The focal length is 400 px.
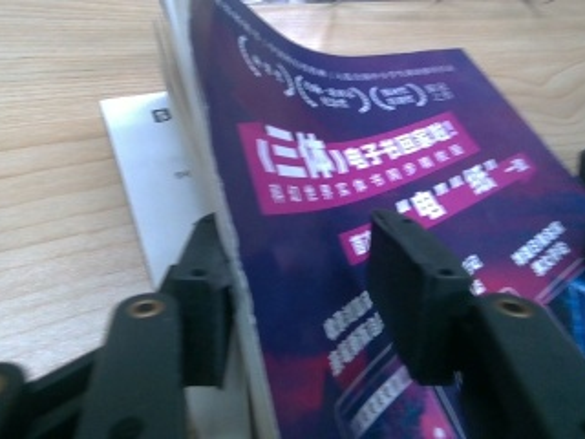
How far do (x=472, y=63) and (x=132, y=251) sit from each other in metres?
0.19

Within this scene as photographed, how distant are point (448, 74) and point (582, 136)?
3.26 inches

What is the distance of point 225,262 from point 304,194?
0.04m

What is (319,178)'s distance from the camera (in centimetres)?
13.3

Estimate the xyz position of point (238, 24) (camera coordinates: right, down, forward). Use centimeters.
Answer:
(-1.9, -6.7, 13.5)

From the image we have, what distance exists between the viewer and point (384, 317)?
0.09 meters

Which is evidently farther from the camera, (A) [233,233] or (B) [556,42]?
(B) [556,42]

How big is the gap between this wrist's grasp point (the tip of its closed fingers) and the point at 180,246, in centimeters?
4.0

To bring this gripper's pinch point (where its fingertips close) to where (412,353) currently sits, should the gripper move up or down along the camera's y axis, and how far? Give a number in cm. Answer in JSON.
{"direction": "down", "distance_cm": 1.8}

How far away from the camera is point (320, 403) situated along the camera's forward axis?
85 mm

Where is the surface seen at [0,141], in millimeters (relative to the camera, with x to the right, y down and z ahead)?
(-99, -26, 126)

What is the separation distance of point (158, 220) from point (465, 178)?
120 millimetres

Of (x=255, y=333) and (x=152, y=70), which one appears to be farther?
(x=152, y=70)

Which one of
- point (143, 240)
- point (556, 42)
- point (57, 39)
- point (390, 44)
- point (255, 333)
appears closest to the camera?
point (255, 333)

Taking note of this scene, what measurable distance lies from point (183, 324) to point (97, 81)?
122 millimetres

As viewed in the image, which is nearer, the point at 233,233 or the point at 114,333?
the point at 114,333

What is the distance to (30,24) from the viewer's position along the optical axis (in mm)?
155

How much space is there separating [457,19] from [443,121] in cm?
11.5

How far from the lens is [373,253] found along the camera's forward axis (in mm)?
97

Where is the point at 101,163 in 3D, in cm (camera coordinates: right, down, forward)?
(-6.7, -1.9, 13.3)

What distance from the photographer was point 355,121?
16.3cm

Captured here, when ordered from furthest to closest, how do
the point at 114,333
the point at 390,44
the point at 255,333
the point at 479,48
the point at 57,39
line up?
the point at 479,48, the point at 390,44, the point at 57,39, the point at 255,333, the point at 114,333

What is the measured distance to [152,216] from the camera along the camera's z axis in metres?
0.13

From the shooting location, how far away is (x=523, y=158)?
0.18 m

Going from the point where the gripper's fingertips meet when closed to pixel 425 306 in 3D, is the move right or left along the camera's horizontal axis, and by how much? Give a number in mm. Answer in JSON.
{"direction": "right", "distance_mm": 23}

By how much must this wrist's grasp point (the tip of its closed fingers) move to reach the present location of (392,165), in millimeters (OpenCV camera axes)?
(37, -28, 42)

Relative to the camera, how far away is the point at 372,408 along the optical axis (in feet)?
0.34
